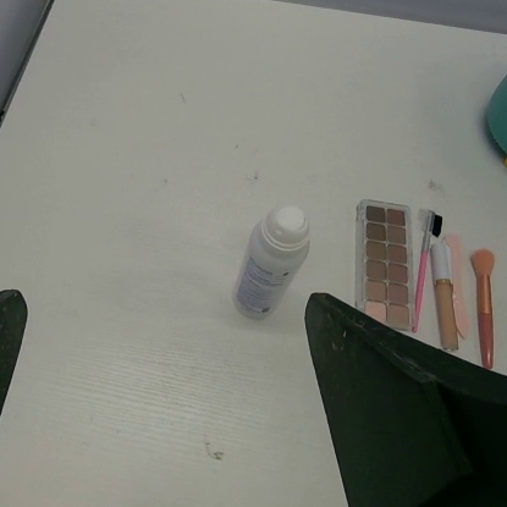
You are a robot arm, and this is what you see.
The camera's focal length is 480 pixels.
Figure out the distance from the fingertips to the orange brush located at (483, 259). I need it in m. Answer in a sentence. Right now, the orange brush located at (483, 259) is 0.435 m from the gripper tips.
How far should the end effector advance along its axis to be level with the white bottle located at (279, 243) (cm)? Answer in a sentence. To be level with the white bottle located at (279, 243), the gripper must still advance 11.7 cm.
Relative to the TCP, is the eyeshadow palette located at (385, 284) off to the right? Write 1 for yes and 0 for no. 1
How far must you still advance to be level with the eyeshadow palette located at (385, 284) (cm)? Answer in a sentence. Projected onto the approach axis, the distance from the fingertips to the eyeshadow palette located at (385, 284) comes to 18.0 cm.
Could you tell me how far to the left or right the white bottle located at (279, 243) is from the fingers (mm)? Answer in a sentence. With respect to the gripper tips, the lateral displacement of the white bottle located at (279, 243) is 67 mm right.
